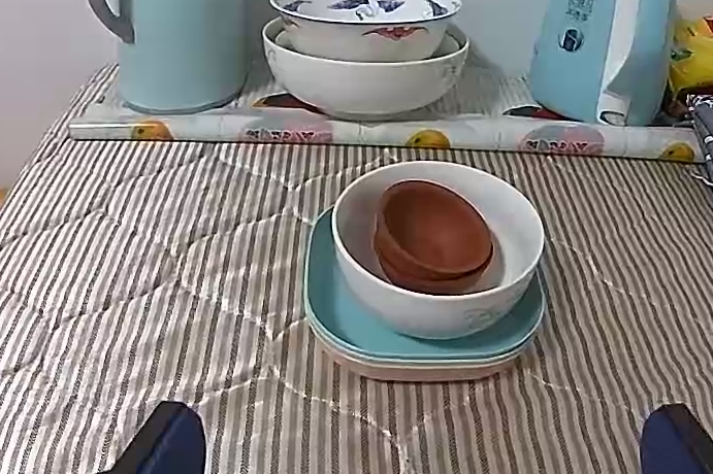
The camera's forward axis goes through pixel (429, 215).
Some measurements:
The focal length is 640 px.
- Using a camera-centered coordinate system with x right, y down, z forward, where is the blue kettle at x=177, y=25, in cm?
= (-22.1, -19.6, 52.0)
